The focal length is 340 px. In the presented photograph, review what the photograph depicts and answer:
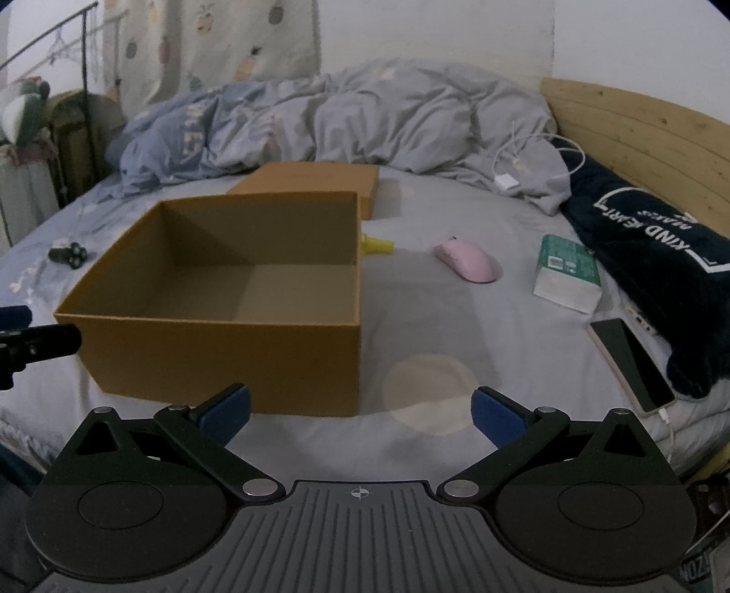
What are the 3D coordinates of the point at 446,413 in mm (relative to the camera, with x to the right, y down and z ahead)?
(76, 99, 301)

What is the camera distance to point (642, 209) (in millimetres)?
520

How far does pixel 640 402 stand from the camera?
28.7 cm

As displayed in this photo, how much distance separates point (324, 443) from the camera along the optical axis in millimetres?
276

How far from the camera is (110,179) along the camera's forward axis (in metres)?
0.990

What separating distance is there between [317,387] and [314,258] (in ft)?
0.809

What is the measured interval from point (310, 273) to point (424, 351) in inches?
7.71

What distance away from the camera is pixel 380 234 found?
1.915ft

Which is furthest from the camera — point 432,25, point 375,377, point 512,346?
point 432,25

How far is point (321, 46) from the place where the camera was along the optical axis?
110.3 cm

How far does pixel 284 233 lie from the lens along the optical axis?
450mm

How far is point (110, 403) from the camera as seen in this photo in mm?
280

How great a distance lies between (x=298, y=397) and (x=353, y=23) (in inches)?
56.51

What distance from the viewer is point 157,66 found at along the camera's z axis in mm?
1043

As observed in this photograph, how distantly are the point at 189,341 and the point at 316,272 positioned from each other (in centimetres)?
25.4

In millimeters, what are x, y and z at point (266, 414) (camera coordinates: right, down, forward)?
(-89, 100, 296)

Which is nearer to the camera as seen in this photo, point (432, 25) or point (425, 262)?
point (425, 262)

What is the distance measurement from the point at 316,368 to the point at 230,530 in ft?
0.694

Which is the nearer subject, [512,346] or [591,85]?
[512,346]

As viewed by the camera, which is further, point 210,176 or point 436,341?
point 210,176

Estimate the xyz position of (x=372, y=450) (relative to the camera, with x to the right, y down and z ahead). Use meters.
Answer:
(0.007, 0.121, 0.271)

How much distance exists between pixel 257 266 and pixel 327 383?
0.271m

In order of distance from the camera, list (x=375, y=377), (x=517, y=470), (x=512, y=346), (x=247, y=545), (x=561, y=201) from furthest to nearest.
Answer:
(x=561, y=201) > (x=512, y=346) > (x=375, y=377) > (x=517, y=470) > (x=247, y=545)
